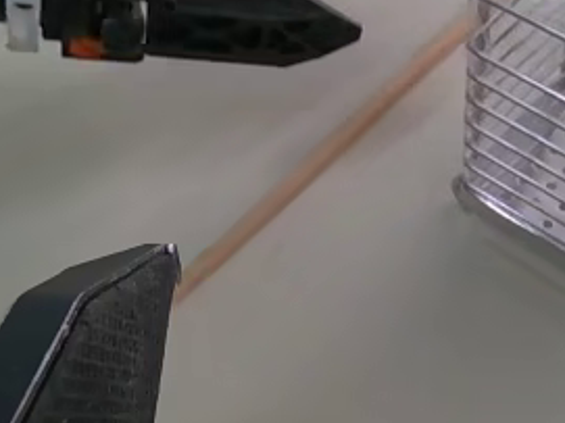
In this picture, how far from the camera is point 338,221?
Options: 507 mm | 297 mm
297 mm
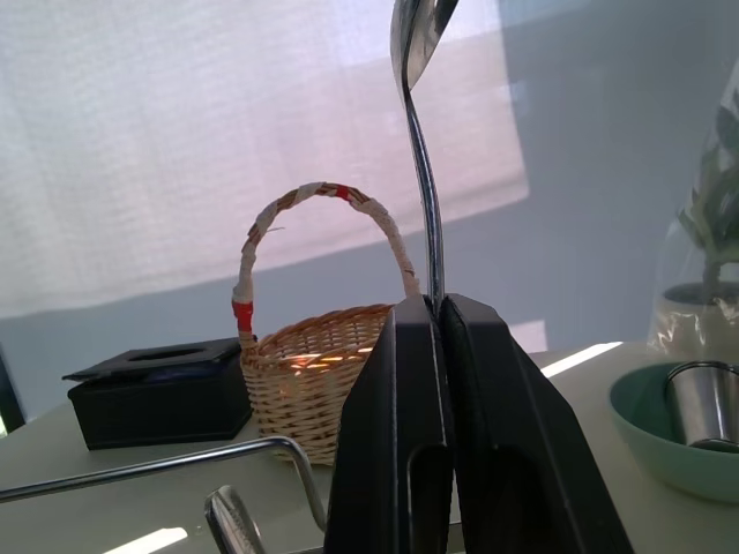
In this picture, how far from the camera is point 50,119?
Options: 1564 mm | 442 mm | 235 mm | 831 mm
831 mm
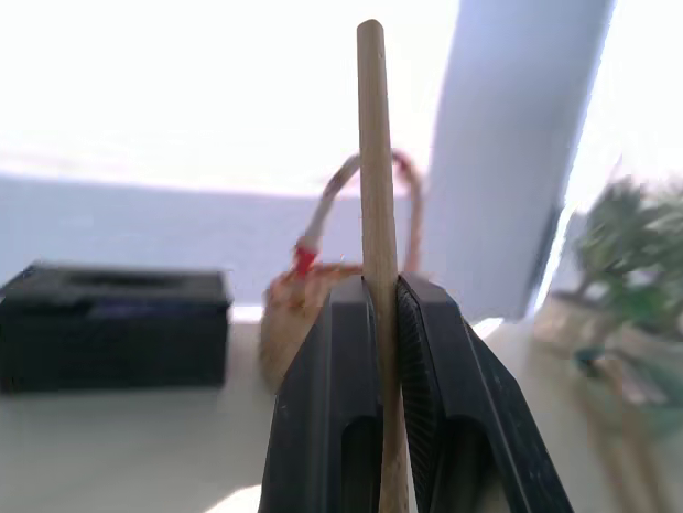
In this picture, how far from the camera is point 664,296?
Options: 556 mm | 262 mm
556 mm
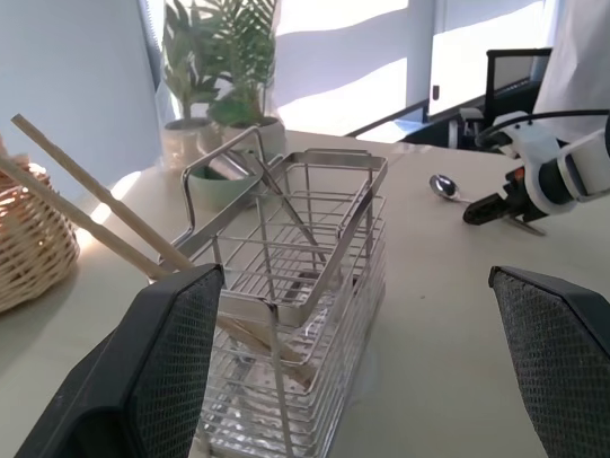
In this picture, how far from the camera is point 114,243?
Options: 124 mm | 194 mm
194 mm
